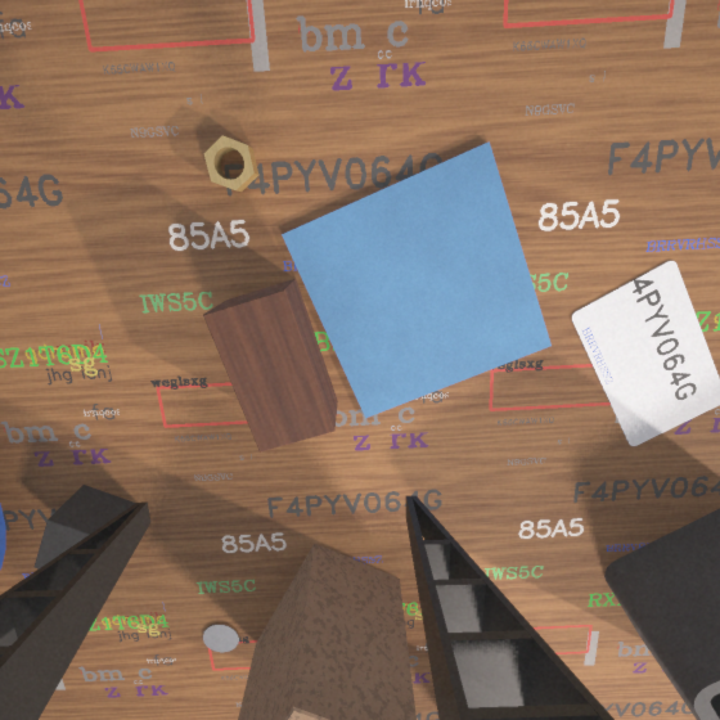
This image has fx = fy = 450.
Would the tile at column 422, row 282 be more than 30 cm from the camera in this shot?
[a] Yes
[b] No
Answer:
[b]
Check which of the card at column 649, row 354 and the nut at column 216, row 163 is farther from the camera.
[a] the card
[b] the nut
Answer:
[a]
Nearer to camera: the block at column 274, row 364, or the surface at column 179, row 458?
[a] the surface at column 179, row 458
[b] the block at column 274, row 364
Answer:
[b]
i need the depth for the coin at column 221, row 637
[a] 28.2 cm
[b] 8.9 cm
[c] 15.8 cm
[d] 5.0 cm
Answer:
[a]
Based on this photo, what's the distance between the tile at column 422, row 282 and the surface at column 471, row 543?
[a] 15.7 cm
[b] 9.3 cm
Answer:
[a]
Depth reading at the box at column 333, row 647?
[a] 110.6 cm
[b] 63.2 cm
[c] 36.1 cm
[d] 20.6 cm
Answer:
[d]
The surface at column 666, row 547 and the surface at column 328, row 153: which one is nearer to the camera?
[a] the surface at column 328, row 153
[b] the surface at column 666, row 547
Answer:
[a]
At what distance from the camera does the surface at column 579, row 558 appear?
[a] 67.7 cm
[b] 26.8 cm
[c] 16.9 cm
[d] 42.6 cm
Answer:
[b]
